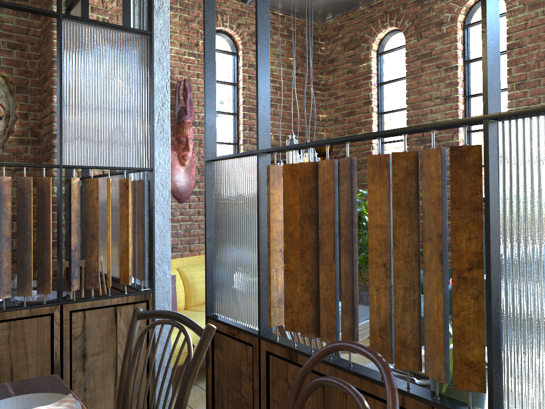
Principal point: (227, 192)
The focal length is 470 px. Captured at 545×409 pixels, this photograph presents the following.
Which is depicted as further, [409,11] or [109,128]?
[409,11]

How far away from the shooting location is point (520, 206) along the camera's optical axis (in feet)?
2.91

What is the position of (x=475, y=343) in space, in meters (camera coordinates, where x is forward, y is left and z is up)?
(0.95, -0.50, -0.30)

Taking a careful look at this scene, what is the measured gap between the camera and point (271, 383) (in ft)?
4.81

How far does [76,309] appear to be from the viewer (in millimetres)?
2064

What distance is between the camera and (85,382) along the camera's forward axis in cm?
208

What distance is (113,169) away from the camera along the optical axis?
2.17m

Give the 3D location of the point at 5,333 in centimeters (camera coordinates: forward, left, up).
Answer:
(191, 91, -57)

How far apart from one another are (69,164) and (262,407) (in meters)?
1.28

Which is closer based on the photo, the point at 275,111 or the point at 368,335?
the point at 368,335

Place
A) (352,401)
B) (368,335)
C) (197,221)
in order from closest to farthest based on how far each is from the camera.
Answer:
(352,401), (368,335), (197,221)

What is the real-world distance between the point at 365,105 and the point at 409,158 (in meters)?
4.07

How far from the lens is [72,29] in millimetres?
2093

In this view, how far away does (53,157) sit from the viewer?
339cm

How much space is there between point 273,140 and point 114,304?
10.5 ft

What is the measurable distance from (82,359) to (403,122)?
383 centimetres

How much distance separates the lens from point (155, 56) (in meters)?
2.59

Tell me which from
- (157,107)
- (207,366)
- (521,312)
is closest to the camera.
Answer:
(521,312)

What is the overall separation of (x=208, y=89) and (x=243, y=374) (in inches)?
41.0

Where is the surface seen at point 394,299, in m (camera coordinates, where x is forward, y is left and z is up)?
(1.08, -0.39, -0.25)

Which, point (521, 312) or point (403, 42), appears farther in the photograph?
point (403, 42)

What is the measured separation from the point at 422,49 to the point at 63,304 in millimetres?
3900

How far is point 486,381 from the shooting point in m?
1.07
